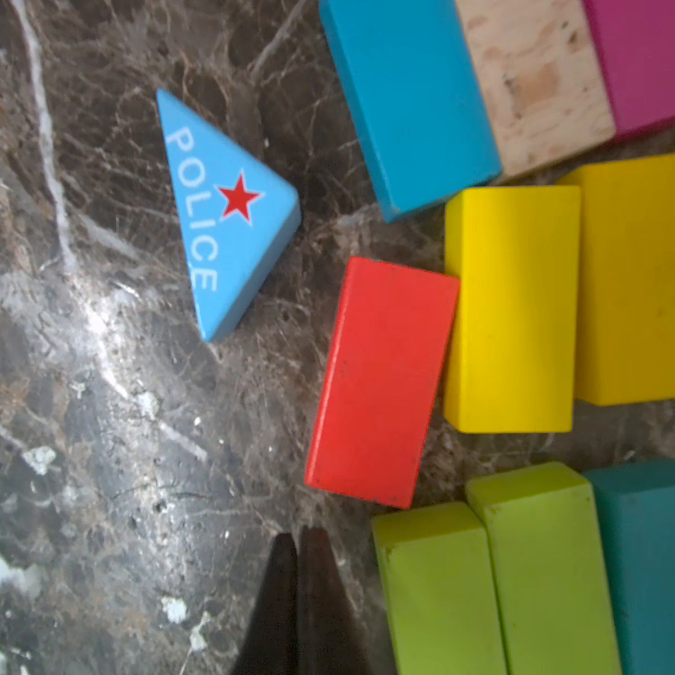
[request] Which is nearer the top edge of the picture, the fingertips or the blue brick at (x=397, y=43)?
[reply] The blue brick at (x=397, y=43).
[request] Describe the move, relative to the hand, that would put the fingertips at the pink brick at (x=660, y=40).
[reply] Right 0.088 metres; up 0.107 metres; forward 0.052 metres.
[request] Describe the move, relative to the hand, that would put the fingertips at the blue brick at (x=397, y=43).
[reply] Right 0.024 metres; up 0.107 metres; forward 0.054 metres.
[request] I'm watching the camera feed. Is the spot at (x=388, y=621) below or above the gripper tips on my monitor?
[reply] Below.
